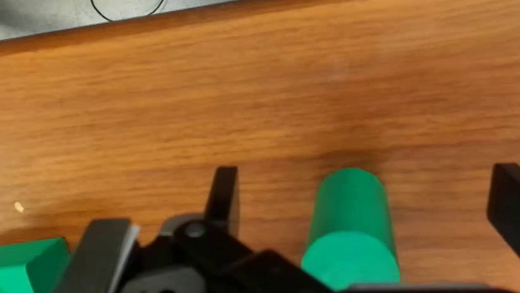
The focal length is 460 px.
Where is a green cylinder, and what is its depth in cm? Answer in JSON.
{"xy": [348, 257], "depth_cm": 14.1}
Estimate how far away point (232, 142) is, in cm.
20.1
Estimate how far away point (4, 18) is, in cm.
102.3
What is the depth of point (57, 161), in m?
0.216
